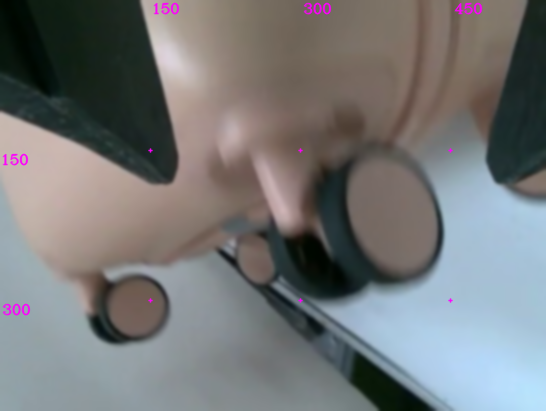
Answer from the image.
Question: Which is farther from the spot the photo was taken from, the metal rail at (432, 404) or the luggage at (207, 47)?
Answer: The metal rail

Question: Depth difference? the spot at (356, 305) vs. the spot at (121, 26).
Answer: ~370 millimeters

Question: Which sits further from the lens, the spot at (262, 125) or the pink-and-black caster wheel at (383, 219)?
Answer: The spot at (262, 125)

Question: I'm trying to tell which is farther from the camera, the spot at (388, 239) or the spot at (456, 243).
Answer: The spot at (456, 243)

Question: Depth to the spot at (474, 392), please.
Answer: ~404 millimeters

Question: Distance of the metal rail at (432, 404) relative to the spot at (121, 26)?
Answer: ~425 millimeters

